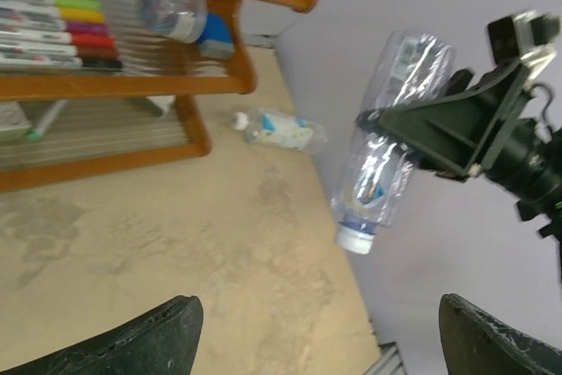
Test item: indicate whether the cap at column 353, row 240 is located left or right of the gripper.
right
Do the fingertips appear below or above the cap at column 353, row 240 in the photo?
below
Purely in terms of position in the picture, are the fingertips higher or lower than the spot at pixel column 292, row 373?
higher
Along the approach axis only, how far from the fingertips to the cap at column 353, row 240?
6 inches
